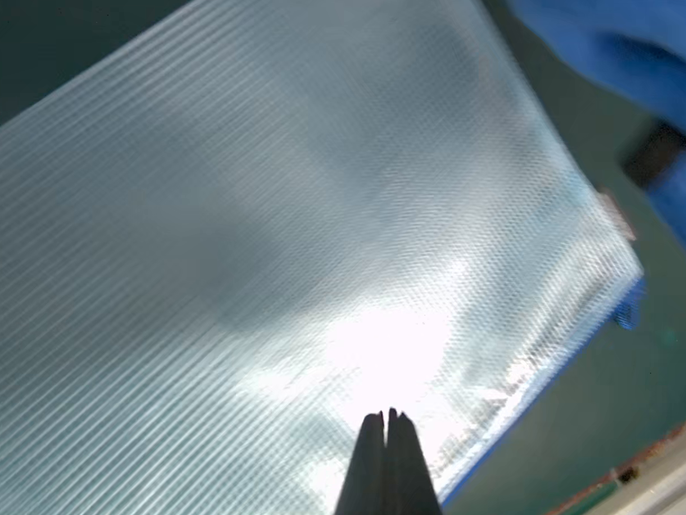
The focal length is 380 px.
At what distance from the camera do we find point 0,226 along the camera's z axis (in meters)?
0.16

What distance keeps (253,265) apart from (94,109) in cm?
8.2

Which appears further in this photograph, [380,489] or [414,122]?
[414,122]

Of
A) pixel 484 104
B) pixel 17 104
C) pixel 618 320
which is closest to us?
pixel 17 104

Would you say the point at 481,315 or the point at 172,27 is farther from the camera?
the point at 481,315

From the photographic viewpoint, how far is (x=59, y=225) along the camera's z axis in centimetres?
15.9

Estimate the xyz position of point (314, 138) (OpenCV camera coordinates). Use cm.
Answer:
(-1.2, -5.0, 17.0)

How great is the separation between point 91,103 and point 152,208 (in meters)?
0.04

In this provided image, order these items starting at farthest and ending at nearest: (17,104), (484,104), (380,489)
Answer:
(484,104) → (17,104) → (380,489)

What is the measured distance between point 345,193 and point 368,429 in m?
0.11

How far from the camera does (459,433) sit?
0.19 metres

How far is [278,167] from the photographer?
16.9 centimetres

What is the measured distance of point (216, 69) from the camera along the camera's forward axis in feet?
0.53

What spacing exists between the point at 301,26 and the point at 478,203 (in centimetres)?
11.3

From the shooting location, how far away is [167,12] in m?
0.16

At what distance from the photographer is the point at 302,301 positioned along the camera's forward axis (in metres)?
0.17

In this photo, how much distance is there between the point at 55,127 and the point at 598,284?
0.26m

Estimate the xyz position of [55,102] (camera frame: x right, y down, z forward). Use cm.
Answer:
(-10.7, -5.6, 15.5)

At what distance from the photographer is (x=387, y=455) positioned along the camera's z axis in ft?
0.28

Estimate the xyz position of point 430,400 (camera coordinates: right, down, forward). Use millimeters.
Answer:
(45, 66, 188)

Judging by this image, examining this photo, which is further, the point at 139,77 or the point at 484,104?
the point at 484,104

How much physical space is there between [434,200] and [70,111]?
0.499 ft

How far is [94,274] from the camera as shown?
0.532ft
